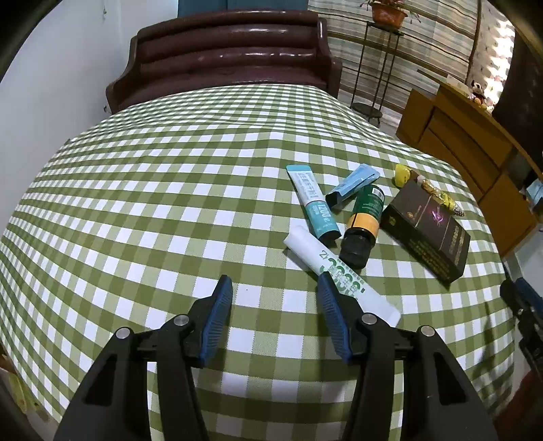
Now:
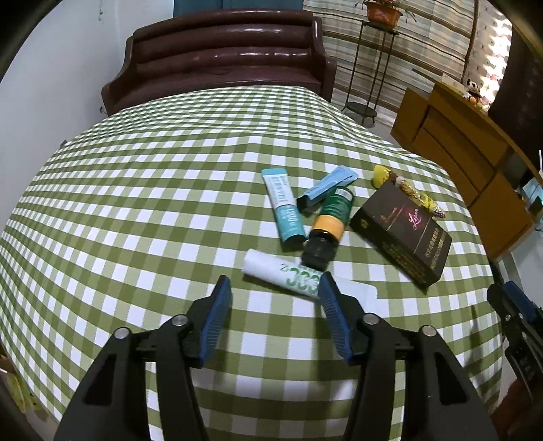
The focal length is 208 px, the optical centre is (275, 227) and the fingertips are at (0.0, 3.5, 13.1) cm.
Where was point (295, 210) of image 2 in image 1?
[326, 206]
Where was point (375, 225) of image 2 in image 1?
[403, 222]
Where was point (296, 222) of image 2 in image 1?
[330, 217]
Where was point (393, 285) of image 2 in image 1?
[420, 282]
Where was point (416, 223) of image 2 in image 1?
[439, 221]
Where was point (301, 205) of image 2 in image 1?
[331, 202]
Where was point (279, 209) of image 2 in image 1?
[311, 205]
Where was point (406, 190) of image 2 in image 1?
[427, 189]
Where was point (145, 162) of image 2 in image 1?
[160, 156]
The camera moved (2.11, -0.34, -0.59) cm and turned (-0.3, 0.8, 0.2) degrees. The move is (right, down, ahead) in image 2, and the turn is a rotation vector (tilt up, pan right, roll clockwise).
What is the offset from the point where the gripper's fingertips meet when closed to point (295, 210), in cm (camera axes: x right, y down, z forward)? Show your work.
Same point in image 1: (326, 206)
Lens distortion: small
Corrected for the turn = (326, 206) rotated by (0.3, -0.8, -0.2) degrees = (323, 205)
Disparity in x = 323 - 295 = 28 px
Pixels from centre = 323 - 275 = 48 px
Depth = (focal length * move right - pixels from centre * move ahead) / disparity = (208 * 2.11 - 48 * (-0.59)) / 28 = (438.88 - (-28.32)) / 28 = 467.2 / 28 = 16.7 cm
Right of the camera = (x - centre x) * depth / focal length = (295 - 275) * 16.7 / 208 = 1.6 cm
Down from the camera = (y - centre y) * depth / focal length = (210 - 227) * 16.7 / 208 = -1.4 cm
From the fingertips = (right, down, depth) - fingertips = (1.6, -1.4, 16.7) - (0.0, 3.5, 13.1) = (1.6, -4.9, 3.6) cm
Between the fingers? no
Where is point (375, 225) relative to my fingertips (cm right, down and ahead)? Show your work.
Same point in image 1: (403, 222)
Lens distortion: too large to triangulate
Depth: about 14.9 cm
Right of the camera: about 7.8 cm
Down from the camera: about -0.2 cm
From the fingertips = (right, down, depth) - fingertips = (7.8, -0.2, 14.9) - (0.0, 3.5, 13.1) = (7.8, -3.7, 1.8) cm
Between the fingers? no
